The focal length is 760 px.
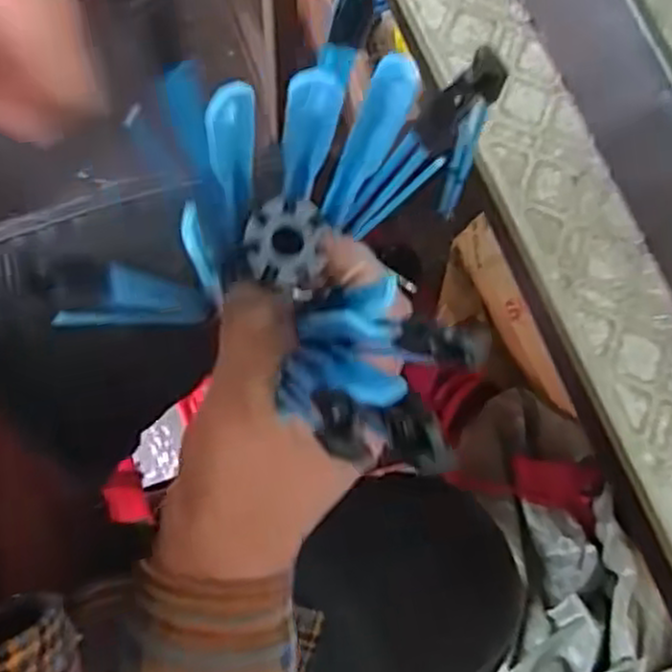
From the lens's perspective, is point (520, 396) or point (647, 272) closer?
point (647, 272)

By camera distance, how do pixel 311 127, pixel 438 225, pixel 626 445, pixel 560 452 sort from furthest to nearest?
pixel 438 225
pixel 560 452
pixel 626 445
pixel 311 127

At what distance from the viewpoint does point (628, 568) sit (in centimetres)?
81.8

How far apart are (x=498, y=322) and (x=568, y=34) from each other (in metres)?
0.692

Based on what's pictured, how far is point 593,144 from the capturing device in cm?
29.0

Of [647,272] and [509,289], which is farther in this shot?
[509,289]

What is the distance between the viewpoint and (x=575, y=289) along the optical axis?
281 millimetres

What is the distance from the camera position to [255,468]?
0.762 ft

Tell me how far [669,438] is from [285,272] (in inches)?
6.52

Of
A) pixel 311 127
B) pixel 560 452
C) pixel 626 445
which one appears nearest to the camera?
pixel 311 127

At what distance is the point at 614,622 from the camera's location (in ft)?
2.646

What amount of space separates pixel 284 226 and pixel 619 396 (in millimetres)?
152

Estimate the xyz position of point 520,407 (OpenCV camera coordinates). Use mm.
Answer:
(236, 88, 973)

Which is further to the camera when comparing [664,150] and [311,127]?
[664,150]

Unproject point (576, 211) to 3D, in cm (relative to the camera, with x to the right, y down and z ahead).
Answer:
(9.3, -4.8, 28.4)

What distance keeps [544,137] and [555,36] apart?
44 mm

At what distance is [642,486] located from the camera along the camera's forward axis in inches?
10.70

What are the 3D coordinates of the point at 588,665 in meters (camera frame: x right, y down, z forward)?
(0.263, 0.337, 0.817)

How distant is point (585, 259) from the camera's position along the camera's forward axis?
0.283 metres

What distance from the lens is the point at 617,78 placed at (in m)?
0.282

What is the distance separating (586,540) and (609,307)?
0.692 meters

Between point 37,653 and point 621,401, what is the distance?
20.1cm

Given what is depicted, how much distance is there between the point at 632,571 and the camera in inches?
32.03
